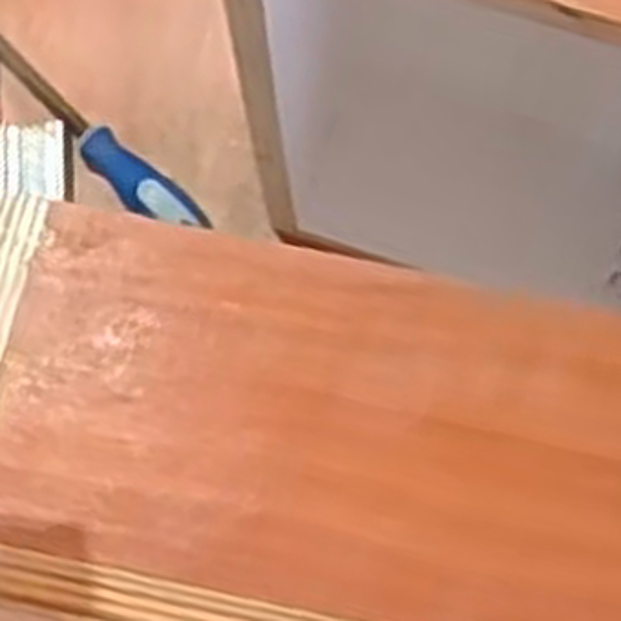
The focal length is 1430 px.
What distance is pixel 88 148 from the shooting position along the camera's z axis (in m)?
0.939

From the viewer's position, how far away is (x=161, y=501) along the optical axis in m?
0.476

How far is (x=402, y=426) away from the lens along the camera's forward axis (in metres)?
0.482

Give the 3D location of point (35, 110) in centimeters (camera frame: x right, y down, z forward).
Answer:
(-18.4, -13.4, 95.0)

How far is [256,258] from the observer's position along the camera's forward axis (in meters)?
0.499

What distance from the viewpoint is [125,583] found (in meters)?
0.467

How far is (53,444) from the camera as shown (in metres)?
0.478

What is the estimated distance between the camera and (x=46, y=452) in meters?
0.477

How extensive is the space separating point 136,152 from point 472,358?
0.497m

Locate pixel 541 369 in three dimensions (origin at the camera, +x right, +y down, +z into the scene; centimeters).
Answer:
(7.8, 2.0, 48.2)

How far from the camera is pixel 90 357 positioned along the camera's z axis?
19.08 inches

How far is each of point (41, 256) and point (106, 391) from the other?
5.4 centimetres

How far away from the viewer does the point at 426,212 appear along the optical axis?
0.906 m

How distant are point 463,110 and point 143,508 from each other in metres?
0.467

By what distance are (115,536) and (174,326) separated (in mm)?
72

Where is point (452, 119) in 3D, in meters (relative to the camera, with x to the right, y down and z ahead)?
(0.088, -0.118, 0.879)
